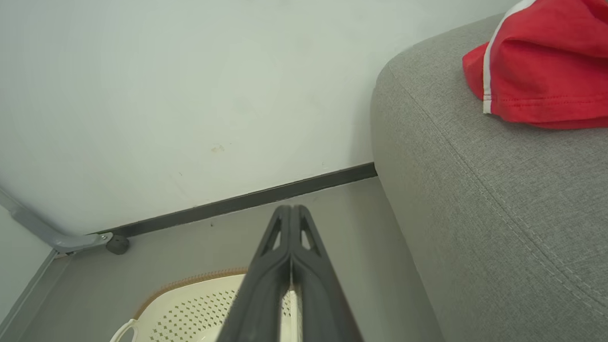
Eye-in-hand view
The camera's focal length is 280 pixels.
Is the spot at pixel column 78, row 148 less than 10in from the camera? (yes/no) No.
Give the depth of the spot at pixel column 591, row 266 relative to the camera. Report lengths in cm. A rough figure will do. 16cm.
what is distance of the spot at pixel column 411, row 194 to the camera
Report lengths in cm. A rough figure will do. 37cm.
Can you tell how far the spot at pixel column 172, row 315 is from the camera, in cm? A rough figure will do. 50cm.
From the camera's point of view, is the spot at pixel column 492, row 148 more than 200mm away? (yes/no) Yes.
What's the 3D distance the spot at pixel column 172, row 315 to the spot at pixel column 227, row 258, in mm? 203mm.
